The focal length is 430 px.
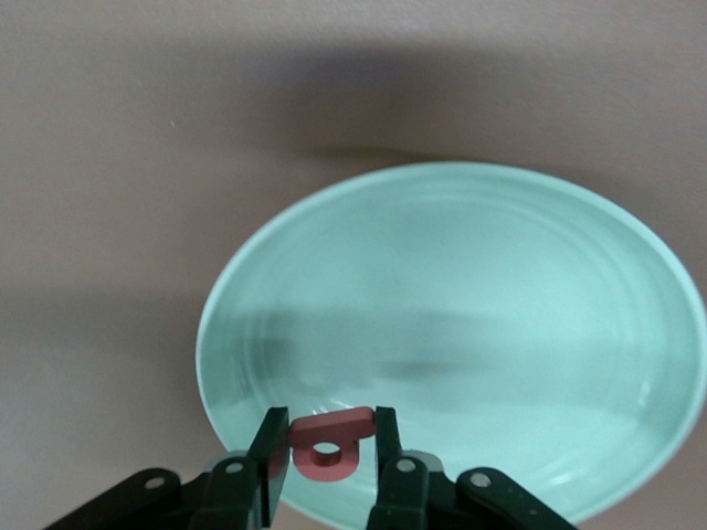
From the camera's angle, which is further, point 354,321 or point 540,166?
point 354,321

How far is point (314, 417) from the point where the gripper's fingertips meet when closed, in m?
0.014

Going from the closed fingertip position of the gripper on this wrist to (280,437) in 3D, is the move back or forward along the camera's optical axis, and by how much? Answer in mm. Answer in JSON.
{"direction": "back", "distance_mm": 23}

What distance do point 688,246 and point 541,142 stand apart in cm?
7.2

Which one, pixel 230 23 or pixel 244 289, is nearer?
pixel 230 23

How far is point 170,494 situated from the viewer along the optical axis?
106 mm

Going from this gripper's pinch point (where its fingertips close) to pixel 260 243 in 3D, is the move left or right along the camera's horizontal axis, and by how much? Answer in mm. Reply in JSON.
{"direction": "left", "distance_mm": 22}

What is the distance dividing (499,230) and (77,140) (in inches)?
6.33

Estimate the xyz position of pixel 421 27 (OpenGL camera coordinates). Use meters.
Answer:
(0.020, 0.076, -0.133)

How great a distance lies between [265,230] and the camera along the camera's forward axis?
141 mm

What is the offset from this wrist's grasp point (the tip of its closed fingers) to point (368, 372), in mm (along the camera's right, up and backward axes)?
(16, 15, -31)

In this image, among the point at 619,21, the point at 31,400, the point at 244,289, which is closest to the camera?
the point at 619,21

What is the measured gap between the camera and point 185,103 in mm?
150

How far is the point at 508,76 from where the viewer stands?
0.453ft

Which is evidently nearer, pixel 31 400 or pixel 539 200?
pixel 539 200

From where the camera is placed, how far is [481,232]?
6.24 inches

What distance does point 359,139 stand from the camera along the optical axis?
15.1cm

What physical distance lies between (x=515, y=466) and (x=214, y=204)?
0.187m

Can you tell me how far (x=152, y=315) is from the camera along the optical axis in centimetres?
19.5

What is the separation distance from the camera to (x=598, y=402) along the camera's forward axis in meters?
0.188

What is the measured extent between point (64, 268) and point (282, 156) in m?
0.114

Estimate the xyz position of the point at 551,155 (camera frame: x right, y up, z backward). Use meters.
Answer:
(0.068, 0.040, -0.149)

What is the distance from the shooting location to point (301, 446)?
0.151 metres

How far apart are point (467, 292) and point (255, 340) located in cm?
9.2

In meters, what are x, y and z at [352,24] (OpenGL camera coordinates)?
(-0.001, 0.077, -0.134)

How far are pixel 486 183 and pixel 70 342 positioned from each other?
0.205 m

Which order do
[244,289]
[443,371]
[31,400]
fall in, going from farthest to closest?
[31,400] → [443,371] → [244,289]
